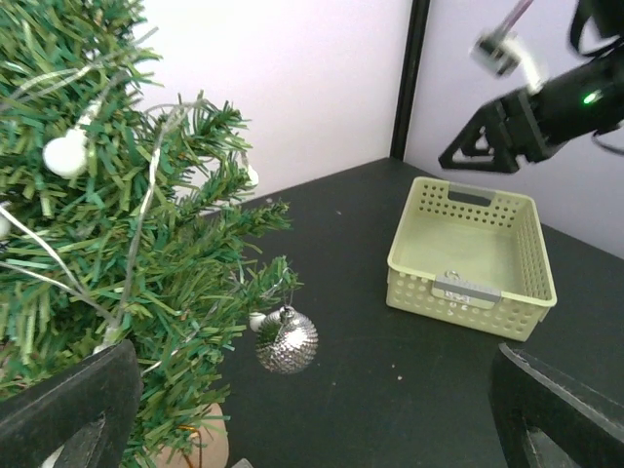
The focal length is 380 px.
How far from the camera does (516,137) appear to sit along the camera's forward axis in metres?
0.33

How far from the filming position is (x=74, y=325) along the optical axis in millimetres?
164

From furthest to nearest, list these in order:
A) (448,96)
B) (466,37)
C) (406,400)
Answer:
(448,96) > (466,37) > (406,400)

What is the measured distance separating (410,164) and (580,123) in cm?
74.6

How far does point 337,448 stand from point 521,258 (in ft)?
1.40

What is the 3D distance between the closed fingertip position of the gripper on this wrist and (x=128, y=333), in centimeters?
9.5

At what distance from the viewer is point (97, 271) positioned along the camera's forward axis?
0.471 feet

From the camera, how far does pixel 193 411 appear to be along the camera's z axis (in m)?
0.15

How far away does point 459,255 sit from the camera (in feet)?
2.16

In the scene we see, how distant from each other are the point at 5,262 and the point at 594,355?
61.3 centimetres

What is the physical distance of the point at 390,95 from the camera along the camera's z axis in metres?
0.95

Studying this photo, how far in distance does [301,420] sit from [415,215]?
0.47m

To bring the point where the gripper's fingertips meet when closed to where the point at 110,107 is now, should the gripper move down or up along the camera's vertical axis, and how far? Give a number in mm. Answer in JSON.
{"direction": "up", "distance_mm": 88}

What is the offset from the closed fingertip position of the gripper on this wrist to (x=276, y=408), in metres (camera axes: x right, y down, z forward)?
(-0.041, 0.156, 0.325)

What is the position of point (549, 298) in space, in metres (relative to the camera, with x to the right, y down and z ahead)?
(0.290, 0.076, 0.465)

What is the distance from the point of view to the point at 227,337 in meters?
0.19

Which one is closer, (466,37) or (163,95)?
(163,95)

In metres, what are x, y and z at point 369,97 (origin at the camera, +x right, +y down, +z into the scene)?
(0.133, -0.332, 0.912)

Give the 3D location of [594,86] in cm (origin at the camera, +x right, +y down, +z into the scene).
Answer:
(22.1, -11.8, 29.7)

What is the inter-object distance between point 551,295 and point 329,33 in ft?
2.03

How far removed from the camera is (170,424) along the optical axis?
0.16 meters

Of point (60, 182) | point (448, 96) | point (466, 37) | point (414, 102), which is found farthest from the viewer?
point (414, 102)

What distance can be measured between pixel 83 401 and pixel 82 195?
0.11 m

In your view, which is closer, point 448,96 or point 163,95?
point 163,95

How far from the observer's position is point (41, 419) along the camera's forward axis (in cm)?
6.3

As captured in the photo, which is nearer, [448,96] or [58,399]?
[58,399]

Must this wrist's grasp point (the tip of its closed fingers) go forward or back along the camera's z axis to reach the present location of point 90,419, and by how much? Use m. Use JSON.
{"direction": "back", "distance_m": 0.019}
